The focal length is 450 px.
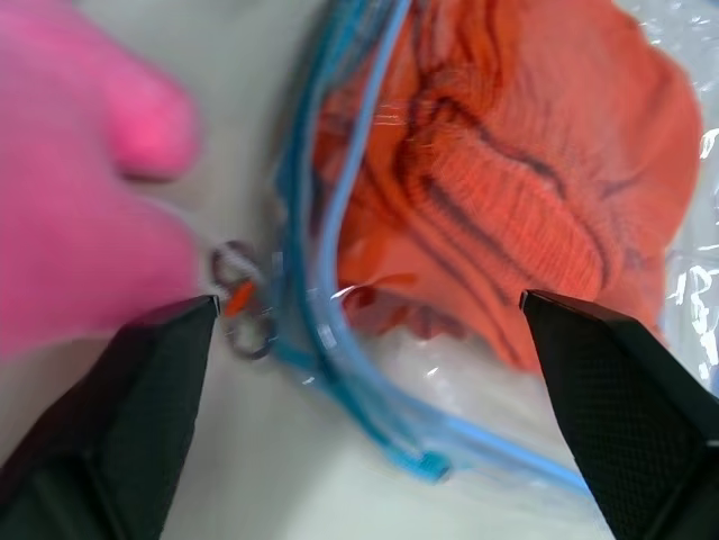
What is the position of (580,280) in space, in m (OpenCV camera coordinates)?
(0.075, 0.004, 0.144)

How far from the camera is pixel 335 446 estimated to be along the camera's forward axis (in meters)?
0.147

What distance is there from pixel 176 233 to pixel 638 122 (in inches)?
7.00

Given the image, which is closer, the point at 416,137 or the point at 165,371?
the point at 165,371

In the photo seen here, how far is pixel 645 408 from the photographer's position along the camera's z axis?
6.3 centimetres

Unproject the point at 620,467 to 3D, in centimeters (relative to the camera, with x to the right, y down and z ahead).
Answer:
(4.2, 3.1, 6.8)

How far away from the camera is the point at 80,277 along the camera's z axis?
78 millimetres

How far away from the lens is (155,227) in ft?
0.306

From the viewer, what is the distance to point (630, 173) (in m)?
0.172

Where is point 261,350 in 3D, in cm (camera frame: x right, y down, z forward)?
(-2.9, 2.6, 14.0)

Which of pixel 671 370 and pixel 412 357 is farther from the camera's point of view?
pixel 412 357

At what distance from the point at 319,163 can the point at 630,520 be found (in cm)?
10.3

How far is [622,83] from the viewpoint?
0.572 ft

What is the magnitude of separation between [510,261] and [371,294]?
0.045 metres

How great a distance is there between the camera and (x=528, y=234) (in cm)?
13.8

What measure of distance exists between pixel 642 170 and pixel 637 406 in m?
0.144

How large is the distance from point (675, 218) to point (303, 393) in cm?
16.5

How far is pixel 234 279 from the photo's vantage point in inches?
5.43

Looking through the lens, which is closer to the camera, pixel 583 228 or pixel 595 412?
pixel 595 412

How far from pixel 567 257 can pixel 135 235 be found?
126 mm

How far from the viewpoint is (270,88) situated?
0.518 feet
